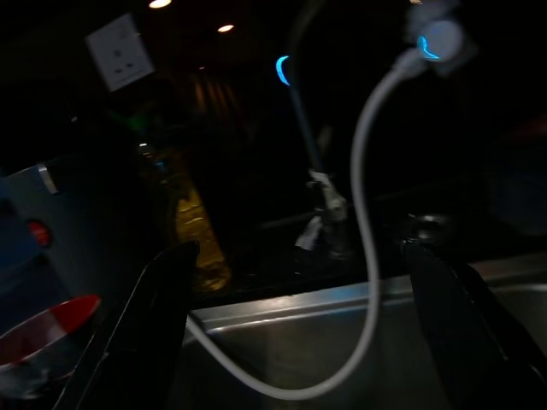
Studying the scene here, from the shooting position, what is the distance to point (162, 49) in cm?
47.4

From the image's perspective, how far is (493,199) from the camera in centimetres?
39.7

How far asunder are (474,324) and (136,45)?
0.529 metres

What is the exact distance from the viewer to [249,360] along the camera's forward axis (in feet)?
1.440

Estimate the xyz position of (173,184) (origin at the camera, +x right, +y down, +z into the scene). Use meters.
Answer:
(-0.135, -0.019, 0.461)

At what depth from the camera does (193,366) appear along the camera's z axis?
0.434 meters

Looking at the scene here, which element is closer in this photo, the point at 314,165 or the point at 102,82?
the point at 314,165

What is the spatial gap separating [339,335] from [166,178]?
297 millimetres

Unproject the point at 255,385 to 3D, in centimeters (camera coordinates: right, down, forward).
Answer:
(-2.2, 22.5, 40.6)

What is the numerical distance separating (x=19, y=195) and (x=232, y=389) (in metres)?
0.375

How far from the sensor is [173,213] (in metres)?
0.482

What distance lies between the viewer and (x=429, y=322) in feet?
0.289

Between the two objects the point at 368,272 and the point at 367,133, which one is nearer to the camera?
the point at 367,133

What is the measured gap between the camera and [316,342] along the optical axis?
0.417 meters

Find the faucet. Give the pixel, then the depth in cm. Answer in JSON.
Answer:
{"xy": [334, 207], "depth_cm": 39.2}

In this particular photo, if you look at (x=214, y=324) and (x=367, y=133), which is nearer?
(x=367, y=133)

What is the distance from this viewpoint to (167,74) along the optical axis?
1.591 ft

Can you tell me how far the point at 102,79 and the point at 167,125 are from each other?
11.6cm
